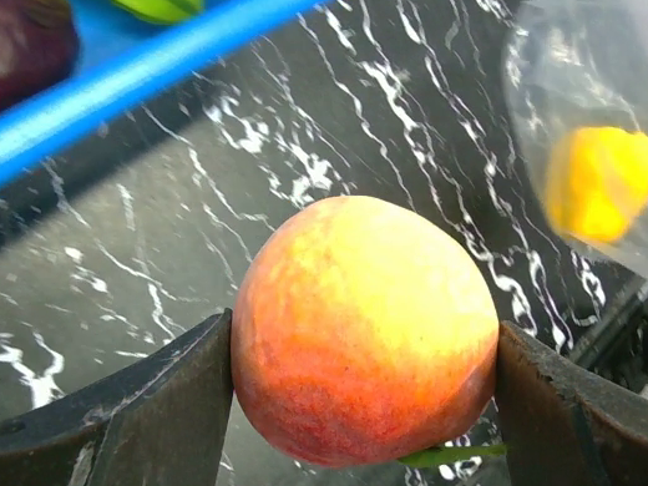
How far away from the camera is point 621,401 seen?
0.082 m

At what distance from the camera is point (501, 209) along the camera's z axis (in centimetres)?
48.1

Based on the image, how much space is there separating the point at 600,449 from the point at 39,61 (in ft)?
0.910

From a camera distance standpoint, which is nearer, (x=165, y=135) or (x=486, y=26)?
(x=165, y=135)

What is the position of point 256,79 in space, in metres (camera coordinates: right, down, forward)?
(-0.046, -0.113, 0.381)

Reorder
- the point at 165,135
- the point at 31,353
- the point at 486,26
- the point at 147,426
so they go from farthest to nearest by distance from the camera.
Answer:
1. the point at 486,26
2. the point at 165,135
3. the point at 31,353
4. the point at 147,426

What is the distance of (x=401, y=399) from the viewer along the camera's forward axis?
11.2 centimetres

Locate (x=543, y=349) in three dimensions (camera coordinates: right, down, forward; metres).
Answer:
(0.048, 0.023, 0.112)

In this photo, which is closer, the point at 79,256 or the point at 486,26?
the point at 79,256

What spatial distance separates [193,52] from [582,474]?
211 millimetres

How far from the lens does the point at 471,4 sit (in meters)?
0.493

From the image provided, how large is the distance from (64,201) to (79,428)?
270 millimetres

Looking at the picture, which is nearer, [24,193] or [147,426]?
[147,426]

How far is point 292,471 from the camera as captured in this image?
1.178 feet

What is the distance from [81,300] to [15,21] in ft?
0.475

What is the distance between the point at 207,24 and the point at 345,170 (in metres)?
0.190

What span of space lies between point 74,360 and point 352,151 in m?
0.233

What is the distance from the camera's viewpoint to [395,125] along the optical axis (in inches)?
17.07

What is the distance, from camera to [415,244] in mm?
122

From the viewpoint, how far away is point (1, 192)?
30.3 centimetres

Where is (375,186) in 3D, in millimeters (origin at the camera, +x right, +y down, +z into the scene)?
(41, -44, 418)

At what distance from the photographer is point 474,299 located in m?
0.122

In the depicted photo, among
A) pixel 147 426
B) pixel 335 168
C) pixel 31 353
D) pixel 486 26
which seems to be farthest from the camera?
pixel 486 26
